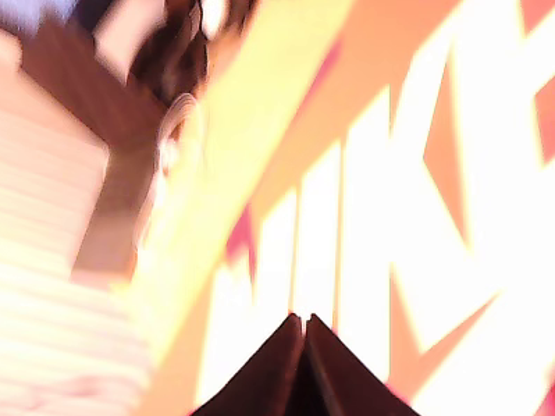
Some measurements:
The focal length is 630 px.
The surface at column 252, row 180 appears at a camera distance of 62.5 centimetres.
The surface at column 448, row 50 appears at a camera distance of 23.0 centimetres.
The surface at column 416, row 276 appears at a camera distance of 20.2 centimetres.
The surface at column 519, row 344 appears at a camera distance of 16.2 centimetres.
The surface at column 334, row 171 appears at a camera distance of 26.8 centimetres.
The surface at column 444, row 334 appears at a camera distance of 18.5 centimetres.
